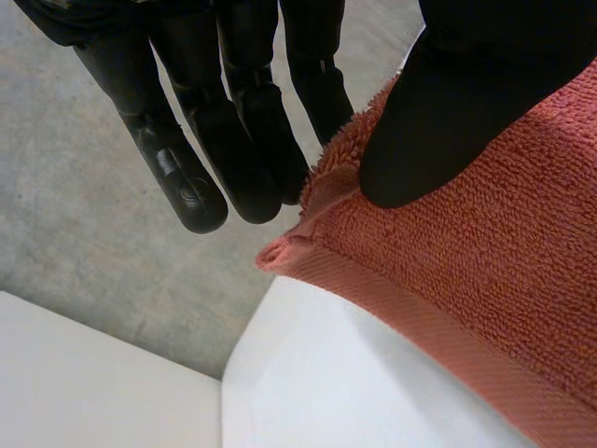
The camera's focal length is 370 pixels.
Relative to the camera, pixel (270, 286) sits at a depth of 55.0cm.
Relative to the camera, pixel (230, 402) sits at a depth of 44.4cm.
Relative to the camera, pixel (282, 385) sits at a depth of 33.7cm.
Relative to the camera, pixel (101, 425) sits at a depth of 36.2cm.
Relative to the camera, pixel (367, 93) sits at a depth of 53.2cm.
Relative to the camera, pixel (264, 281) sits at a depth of 54.8cm.
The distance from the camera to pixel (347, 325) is 28.6cm.
